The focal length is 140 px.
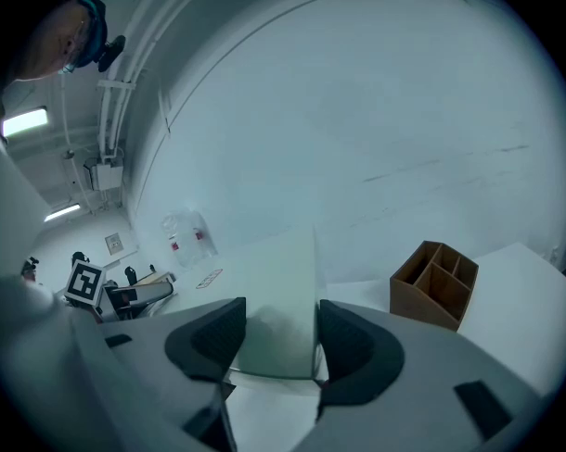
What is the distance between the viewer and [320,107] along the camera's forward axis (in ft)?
1.549

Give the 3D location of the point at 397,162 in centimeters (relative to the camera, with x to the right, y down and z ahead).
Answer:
(43.4, -24.4, 42.0)

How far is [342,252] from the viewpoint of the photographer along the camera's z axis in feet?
2.044

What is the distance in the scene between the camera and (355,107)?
1.368 feet

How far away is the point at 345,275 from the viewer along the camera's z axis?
2.128 ft

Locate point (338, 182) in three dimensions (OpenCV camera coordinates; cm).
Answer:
(22.9, -18.0, 54.7)

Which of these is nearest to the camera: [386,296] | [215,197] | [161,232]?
[386,296]

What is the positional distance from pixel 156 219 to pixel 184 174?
4.026ft

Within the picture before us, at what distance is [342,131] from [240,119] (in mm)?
529

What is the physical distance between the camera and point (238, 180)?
762 mm

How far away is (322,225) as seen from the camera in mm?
633

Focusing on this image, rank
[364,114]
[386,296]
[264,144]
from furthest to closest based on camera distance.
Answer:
[264,144]
[364,114]
[386,296]

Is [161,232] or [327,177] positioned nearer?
[327,177]

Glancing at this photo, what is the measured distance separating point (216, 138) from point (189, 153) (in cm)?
33.6

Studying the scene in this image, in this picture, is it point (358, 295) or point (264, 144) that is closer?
point (358, 295)

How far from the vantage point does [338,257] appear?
64.0 cm

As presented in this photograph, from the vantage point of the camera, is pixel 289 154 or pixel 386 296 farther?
pixel 289 154

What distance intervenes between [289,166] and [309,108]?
0.270 metres

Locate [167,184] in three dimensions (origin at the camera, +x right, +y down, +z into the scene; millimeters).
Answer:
(-1189, -433, 1172)

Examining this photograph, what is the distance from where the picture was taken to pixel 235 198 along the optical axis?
2.670 ft

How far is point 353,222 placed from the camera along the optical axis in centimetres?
56.7

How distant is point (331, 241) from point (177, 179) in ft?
4.398

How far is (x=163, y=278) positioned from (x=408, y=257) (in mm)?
2902
